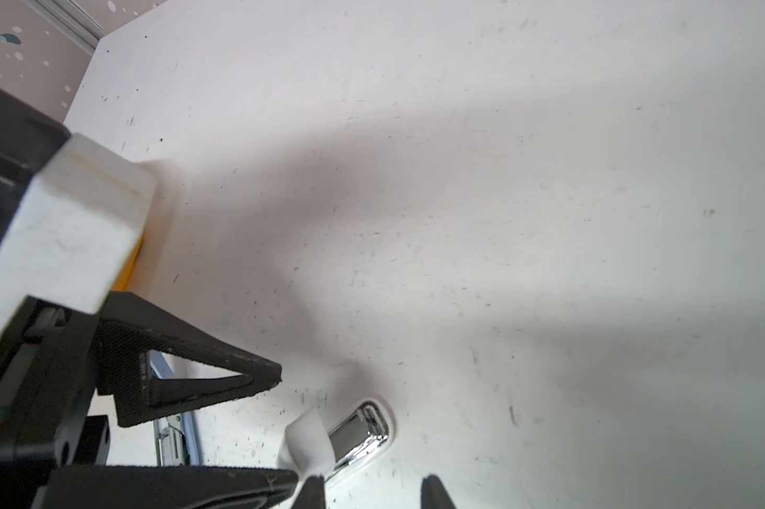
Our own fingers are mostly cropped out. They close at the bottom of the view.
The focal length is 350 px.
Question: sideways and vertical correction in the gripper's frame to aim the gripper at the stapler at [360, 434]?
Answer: 0.4cm left; 6.2cm down.

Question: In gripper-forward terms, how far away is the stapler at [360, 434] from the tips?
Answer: 7.5cm.

